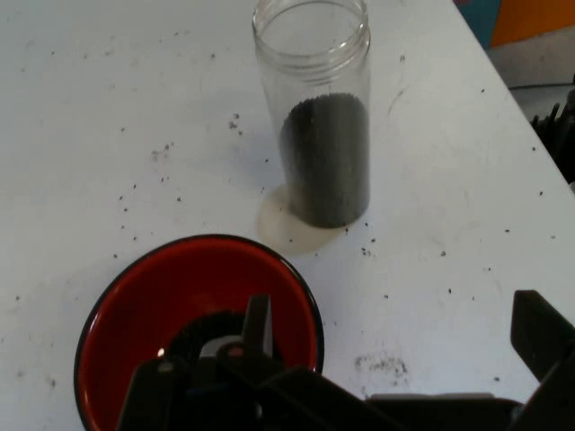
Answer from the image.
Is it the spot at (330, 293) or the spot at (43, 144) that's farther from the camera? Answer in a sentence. Between the spot at (330, 293) and the spot at (43, 144), the object deeper in the scene is the spot at (43, 144).
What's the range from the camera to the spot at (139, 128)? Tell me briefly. The scene depth at the spot at (139, 128) is 20.2 inches.
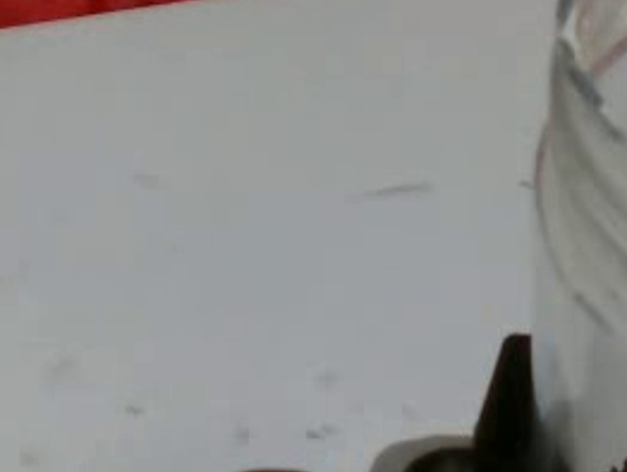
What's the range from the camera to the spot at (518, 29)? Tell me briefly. The scene depth at the spot at (518, 29) is 25.2 inches.
